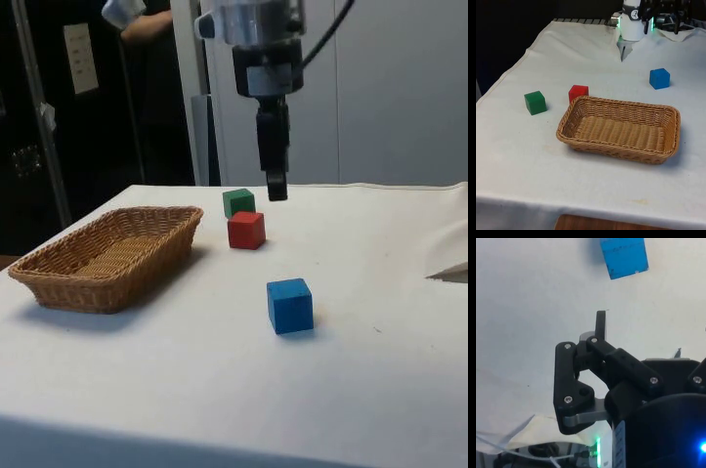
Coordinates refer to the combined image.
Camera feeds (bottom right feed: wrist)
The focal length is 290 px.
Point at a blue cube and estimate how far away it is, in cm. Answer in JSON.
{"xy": [623, 257], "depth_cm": 34.6}
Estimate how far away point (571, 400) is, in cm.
14.3
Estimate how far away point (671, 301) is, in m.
0.452
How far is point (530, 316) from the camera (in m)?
0.451
